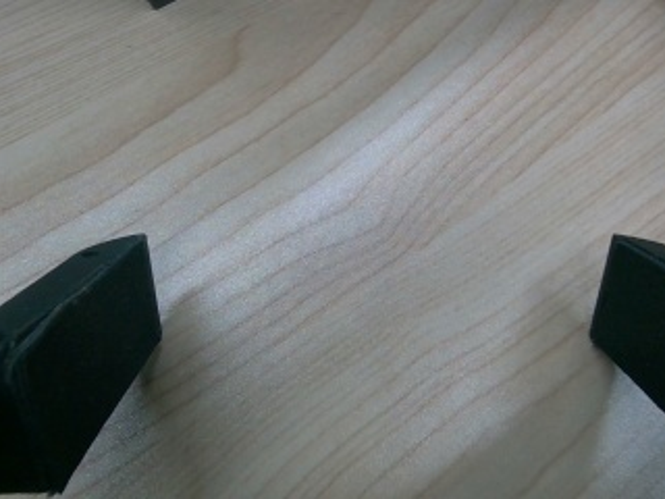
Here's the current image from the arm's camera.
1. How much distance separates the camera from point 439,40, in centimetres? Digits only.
13
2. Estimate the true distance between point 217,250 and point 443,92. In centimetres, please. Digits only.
7
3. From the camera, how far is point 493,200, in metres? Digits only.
0.11
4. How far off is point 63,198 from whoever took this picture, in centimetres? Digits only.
11
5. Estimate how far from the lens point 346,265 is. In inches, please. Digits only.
4
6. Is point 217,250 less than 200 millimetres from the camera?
yes
